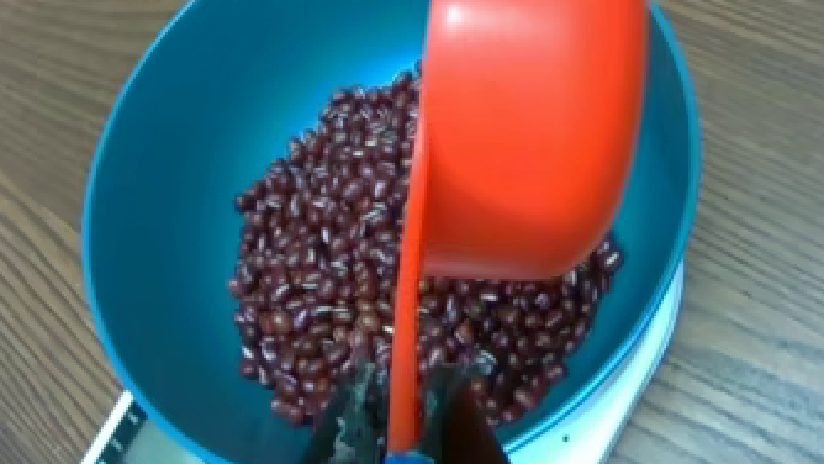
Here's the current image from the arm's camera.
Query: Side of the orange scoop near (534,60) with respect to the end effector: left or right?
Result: Right
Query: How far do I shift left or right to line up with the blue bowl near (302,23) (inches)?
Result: Left by 1.7 in
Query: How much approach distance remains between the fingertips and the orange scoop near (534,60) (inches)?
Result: About 0.5 in
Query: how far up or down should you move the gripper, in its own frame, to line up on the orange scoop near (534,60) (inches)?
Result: Up by 1.6 in
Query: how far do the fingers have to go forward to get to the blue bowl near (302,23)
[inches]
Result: About 7.4 in
